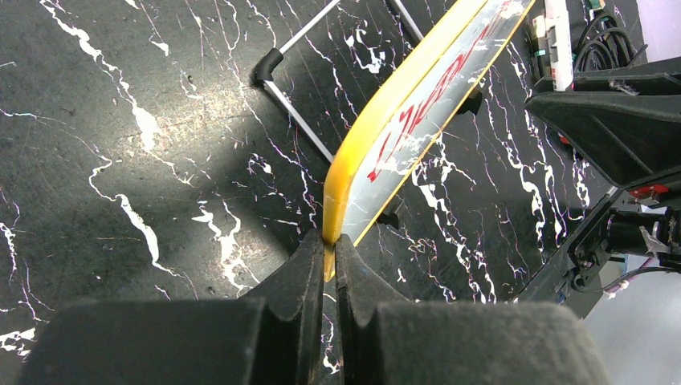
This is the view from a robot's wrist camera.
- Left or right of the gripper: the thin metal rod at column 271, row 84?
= left
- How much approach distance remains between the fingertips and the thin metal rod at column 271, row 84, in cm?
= 14.6
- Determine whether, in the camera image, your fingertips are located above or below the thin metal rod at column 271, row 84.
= below
